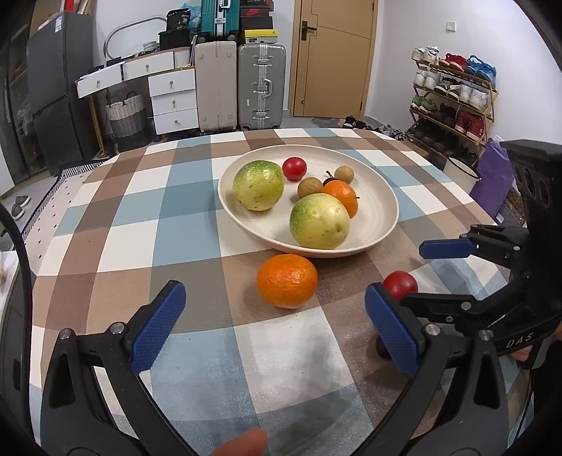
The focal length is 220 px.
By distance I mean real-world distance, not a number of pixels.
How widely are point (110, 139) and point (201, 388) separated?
2048 millimetres

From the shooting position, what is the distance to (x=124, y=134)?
4.125 feet

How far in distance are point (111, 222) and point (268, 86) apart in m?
1.503

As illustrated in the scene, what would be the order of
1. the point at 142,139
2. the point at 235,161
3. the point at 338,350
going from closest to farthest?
the point at 338,350, the point at 235,161, the point at 142,139

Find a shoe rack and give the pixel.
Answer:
(453, 101)

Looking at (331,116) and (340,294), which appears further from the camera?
(331,116)

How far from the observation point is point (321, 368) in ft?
0.369

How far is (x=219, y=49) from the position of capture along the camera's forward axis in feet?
3.561

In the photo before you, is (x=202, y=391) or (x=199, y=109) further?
(x=199, y=109)

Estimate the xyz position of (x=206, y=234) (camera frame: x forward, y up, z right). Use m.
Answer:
(0.196, -0.014, -0.065)

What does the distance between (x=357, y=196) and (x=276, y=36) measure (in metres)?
1.656

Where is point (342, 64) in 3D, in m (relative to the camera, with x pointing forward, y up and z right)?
(1.734, 1.612, 0.702)

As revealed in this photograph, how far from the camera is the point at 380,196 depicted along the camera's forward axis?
0.778ft

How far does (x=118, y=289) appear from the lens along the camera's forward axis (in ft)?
0.460

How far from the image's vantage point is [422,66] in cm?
102.8

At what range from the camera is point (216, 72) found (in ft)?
3.949

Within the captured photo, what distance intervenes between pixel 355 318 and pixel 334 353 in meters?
0.032

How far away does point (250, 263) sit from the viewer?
0.175 metres
